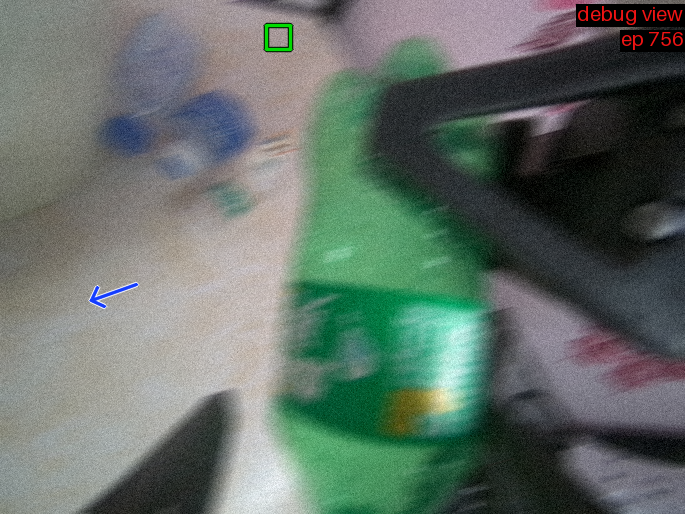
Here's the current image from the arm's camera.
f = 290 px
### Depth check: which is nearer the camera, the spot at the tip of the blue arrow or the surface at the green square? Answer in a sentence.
Comparing the spot at the tip of the blue arrow and the surface at the green square, the smaller distance from the camera belongs to the spot at the tip of the blue arrow.

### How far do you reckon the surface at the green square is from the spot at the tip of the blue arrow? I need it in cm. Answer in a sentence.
In the real scene, the surface at the green square and the spot at the tip of the blue arrow are separated by 46.0 centimeters, point to point.

